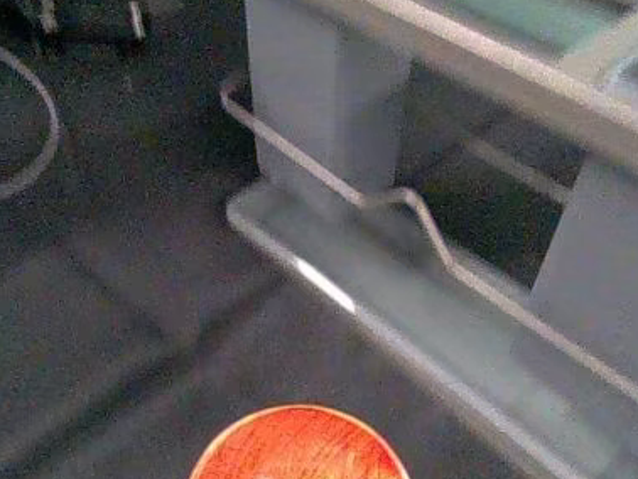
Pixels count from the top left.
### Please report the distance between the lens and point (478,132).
421 mm

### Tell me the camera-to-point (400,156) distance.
401 mm

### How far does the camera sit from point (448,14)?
197 mm

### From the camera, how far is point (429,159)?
401 mm

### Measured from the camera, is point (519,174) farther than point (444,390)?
yes

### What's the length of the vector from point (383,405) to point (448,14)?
165 mm

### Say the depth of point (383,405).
289 mm

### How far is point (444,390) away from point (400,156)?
163 mm

